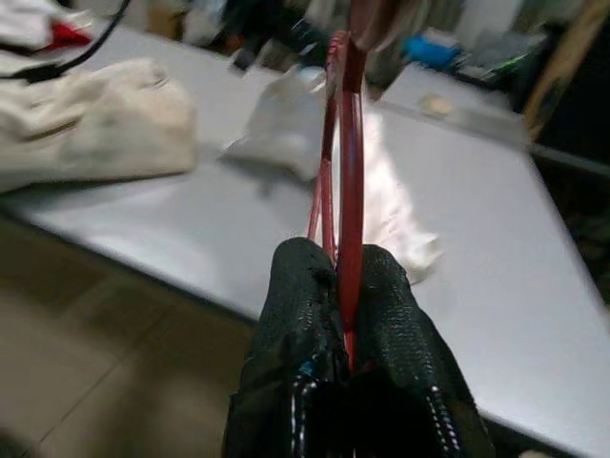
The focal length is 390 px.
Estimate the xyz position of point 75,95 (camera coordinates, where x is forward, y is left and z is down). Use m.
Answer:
(0.419, 0.246, -0.144)

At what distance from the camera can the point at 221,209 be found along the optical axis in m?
0.38

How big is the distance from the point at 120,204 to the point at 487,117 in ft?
2.89

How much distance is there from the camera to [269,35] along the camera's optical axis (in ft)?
1.25

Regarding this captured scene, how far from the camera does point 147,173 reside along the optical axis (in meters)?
0.40

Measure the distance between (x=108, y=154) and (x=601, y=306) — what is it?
51.1 cm

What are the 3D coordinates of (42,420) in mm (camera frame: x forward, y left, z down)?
(856, 571, 422)

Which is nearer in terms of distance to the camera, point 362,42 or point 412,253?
point 362,42

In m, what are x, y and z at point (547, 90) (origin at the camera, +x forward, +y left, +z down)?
(0.892, -0.573, -0.321)

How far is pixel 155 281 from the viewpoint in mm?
299

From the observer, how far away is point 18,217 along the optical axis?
32.3 cm

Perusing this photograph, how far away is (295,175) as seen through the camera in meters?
0.45

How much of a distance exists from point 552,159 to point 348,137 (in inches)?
37.92

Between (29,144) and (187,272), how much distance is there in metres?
0.20

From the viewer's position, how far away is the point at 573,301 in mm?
378

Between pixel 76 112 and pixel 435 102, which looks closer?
pixel 76 112

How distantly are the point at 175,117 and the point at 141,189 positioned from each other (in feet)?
0.44

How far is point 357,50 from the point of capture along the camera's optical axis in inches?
2.76

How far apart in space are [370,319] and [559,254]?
0.48 meters

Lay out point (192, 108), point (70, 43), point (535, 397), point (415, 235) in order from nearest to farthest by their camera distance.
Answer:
1. point (535, 397)
2. point (415, 235)
3. point (192, 108)
4. point (70, 43)

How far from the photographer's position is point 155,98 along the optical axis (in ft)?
1.63

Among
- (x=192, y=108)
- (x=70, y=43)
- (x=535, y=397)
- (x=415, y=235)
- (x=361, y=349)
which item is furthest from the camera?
(x=70, y=43)

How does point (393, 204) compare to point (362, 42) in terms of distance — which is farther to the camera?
point (393, 204)
